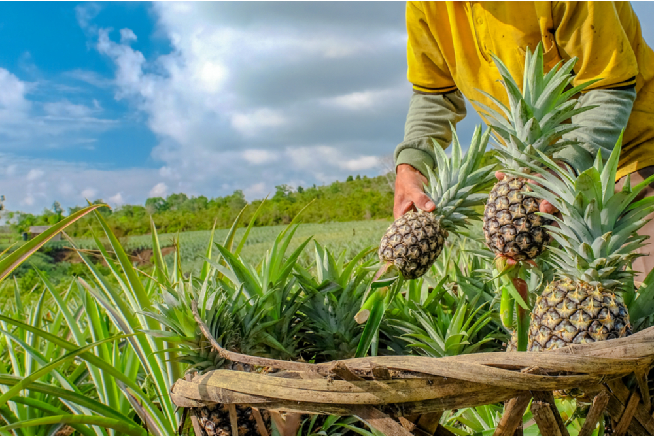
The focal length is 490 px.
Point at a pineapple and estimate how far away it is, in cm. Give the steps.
Location: (520, 137)
Endpoints: (508, 257), (541, 47)
Span in pixels = sqrt((541 - 508)^2 + (257 - 47)^2) = 213 px
Actual span ≈ 34.0 cm
Distance from the camera = focal length * actual span / span in pixels = 490 * 34.0 / 213 = 78.2 cm
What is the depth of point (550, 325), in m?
0.67
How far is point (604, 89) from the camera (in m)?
0.90
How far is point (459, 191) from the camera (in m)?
0.88
